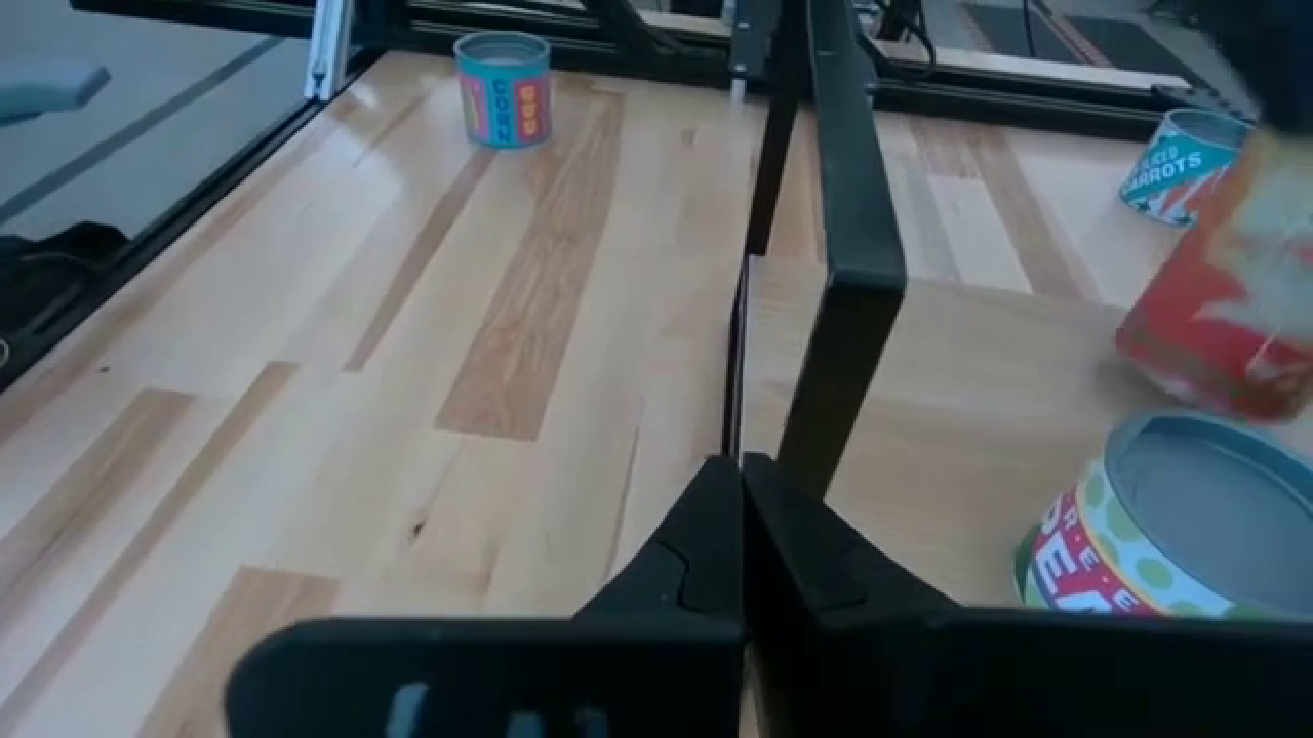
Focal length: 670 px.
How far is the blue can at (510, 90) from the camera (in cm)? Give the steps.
Real size ≈ 6.1 cm
Endpoints: (460, 90), (550, 90)
Apparent size = 550 − 460 = 90 px
Distance from the camera = focal length × real size ÷ apparent size = 670 × 6.1 ÷ 90 = 45.4 cm
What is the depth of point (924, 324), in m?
0.301
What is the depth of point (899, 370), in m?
0.279
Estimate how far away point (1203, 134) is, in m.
0.449
